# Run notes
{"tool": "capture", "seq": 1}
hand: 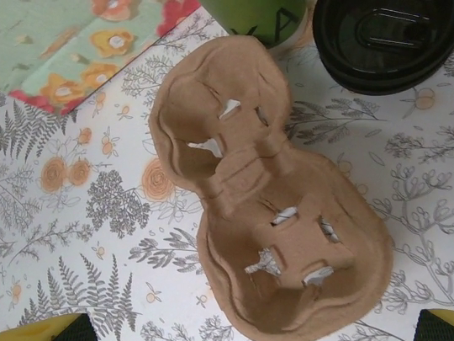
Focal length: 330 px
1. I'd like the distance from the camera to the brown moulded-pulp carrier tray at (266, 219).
around 23.7 cm
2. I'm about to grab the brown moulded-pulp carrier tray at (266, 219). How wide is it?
around 9.5 cm
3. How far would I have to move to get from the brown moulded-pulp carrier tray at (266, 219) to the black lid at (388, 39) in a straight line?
around 14.5 cm
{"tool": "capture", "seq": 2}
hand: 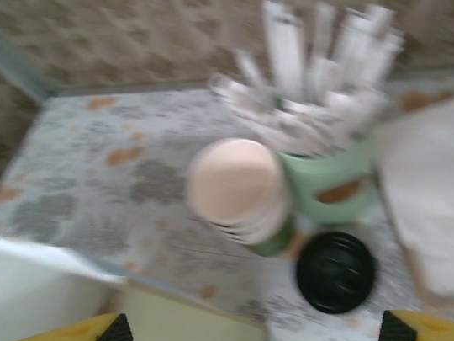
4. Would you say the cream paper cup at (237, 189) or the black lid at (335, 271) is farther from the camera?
the black lid
